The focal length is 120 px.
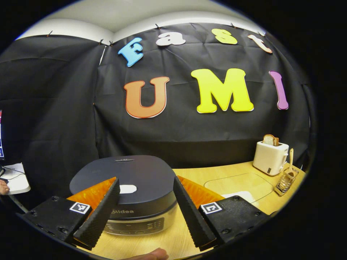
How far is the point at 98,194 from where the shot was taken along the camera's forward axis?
8.1 centimetres

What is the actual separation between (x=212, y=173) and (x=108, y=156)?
706mm

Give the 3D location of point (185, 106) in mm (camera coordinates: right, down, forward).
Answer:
(68, -148, 623)

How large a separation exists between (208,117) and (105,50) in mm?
1197

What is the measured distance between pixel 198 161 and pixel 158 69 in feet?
2.31

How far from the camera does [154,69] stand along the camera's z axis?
0.67m

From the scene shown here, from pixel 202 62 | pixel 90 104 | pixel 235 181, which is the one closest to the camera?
pixel 235 181

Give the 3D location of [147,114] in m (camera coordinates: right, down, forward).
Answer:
(-0.149, -0.103, 0.652)

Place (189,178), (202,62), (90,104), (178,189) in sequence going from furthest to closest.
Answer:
1. (90,104)
2. (202,62)
3. (189,178)
4. (178,189)

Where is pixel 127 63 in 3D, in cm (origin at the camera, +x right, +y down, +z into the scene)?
(-33.9, -61.7, 71.9)

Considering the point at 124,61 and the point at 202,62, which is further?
the point at 124,61

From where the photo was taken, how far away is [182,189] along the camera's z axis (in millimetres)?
113

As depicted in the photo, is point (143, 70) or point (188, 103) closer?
point (188, 103)

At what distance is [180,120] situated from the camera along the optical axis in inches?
24.58

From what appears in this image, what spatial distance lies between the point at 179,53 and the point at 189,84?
286 millimetres

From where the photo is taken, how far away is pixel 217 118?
0.59m

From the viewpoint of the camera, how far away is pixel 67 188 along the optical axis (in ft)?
1.48

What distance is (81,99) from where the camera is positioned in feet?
2.01

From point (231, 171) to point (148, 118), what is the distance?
57.9cm

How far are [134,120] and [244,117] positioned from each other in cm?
64.6

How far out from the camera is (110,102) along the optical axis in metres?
0.69

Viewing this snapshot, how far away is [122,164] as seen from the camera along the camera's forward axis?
257mm
